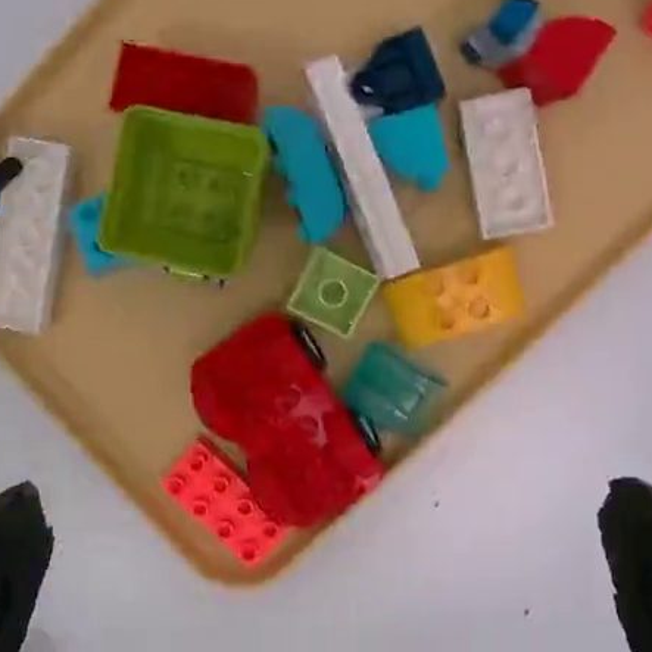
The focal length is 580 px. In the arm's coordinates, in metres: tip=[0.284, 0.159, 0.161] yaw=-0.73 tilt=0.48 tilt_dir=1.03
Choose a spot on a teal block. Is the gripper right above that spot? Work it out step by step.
Teal block: pixel (393, 389)
Spot straight below the gripper: (365, 384)
Offset right in the image ≈ 0.014 m
Offset up in the image ≈ -0.002 m
Image right, in the arm's axes = (cos(yaw), sin(yaw)) = (cos(-0.73), sin(-0.73)) = (0.745, -0.667)
Image up, in the arm's axes = (-sin(yaw), cos(yaw)) = (0.667, 0.745)
Move = offset right × image right + offset up × image up = 0.014 × (0.745, -0.667) + (-0.002) × (0.667, 0.745) = (0.009, -0.011) m
Goal = tip + move = (0.284, 0.159) + (0.009, -0.011) = (0.293, 0.148) m
Length of the move = √(0.009² + (-0.011)²) = 0.014 m
Lined up (within 0.02 m)? 0.014 < 0.02, so yes
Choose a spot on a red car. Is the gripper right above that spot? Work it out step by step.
Red car: pixel (284, 417)
Spot straight below the gripper: (365, 384)
Offset right in the image ≈ -0.036 m
Offset up in the image ≈ -0.014 m
Image right, in the arm's axes = (cos(yaw), sin(yaw)) = (cos(-0.73), sin(-0.73)) = (0.745, -0.667)
Image up, in the arm's axes = (-sin(yaw), cos(yaw)) = (0.667, 0.745)
Move = offset right × image right + offset up × image up = -0.036 × (0.745, -0.667) + (-0.014) × (0.667, 0.745) = (-0.036, 0.014) m
Goal = tip + move = (0.284, 0.159) + (-0.036, 0.014) = (0.248, 0.173) m
Length of the move = √((-0.036)² + 0.014²) = 0.039 m
Lined up (within 0.02 m)? 0.039 ≥ 0.02, so no
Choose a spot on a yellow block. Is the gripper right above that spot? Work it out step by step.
Yellow block: pixel (458, 300)
Spot straight below the gripper: (365, 384)
Offset right in the image ≈ 0.043 m
Offset up in the image ≈ 0.039 m
Image right, in the arm's axes = (cos(yaw), sin(yaw)) = (cos(-0.73), sin(-0.73)) = (0.745, -0.667)
Image up, in the arm's axes = (-sin(yaw), cos(yaw)) = (0.667, 0.745)
Move = offset right × image right + offset up × image up = 0.043 × (0.745, -0.667) + 0.039 × (0.667, 0.745) = (0.058, 0.000) m
Goal = tip + move = (0.284, 0.159) + (0.058, 0.000) = (0.342, 0.159) m
Length of the move = √(0.058² + 0.000²) = 0.058 m
Lined up (within 0.02 m)? 0.058 ≥ 0.02, so no
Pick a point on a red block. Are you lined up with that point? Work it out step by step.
Red block: pixel (227, 502)
Spot straight below the gripper: (365, 384)
Offset right in the image ≈ -0.068 m
Offset up in the image ≈ -0.060 m
Image right, in the arm's axes = (cos(yaw), sin(yaw)) = (cos(-0.73), sin(-0.73)) = (0.745, -0.667)
Image up, in the arm's axes = (-sin(yaw), cos(yaw)) = (0.667, 0.745)
Move = offset right × image right + offset up × image up = -0.068 × (0.745, -0.667) + (-0.060) × (0.667, 0.745) = (-0.091, 0.001) m
Goal = tip + move = (0.284, 0.159) + (-0.091, 0.001) = (0.193, 0.160) m
Length of the move = √((-0.091)² + 0.001²) = 0.091 m
Lined up (within 0.02 m)? 0.091 ≥ 0.02, so no
